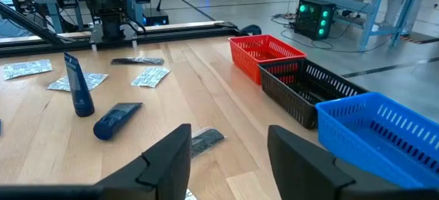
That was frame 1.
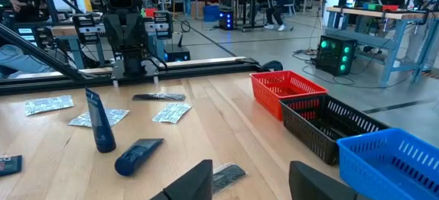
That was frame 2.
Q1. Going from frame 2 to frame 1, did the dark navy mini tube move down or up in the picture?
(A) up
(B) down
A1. (A)

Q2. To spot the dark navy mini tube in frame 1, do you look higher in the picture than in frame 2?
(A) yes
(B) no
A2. (A)

